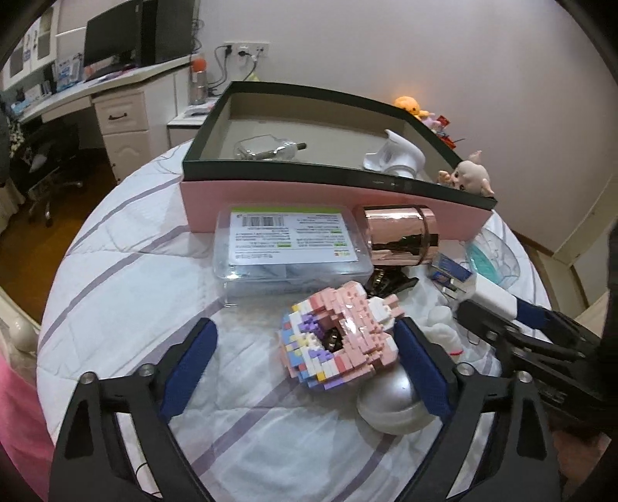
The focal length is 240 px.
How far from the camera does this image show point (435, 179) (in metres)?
0.271

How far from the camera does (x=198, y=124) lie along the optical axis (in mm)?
861

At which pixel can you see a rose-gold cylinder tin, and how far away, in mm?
[402,236], 142 mm

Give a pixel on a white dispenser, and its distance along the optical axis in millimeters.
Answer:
(400, 156), 209 millimeters

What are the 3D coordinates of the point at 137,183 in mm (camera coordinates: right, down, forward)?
(-163, -69, 184)

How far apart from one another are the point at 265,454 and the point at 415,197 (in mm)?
192

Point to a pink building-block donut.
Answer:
(340, 340)

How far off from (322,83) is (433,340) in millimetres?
1306

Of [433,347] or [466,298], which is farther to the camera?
[466,298]

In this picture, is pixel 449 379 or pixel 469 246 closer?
pixel 449 379

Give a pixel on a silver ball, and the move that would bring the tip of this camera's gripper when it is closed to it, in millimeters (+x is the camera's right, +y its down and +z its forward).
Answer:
(390, 409), offset (40, 35, -45)

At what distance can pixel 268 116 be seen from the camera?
30.2 centimetres

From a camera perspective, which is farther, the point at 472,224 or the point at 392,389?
the point at 472,224

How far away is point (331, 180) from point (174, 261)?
117 mm

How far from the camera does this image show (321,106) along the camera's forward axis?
11.91 inches

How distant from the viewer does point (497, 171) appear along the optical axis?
1.218m

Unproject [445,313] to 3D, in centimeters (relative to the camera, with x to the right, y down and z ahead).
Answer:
(7.6, 3.2, 10.8)

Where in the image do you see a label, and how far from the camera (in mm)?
(290, 247), 131 mm

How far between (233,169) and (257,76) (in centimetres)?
125.3

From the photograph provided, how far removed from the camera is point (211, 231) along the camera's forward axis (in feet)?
0.541

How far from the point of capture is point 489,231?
24.1 cm

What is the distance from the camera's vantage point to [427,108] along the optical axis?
1027mm
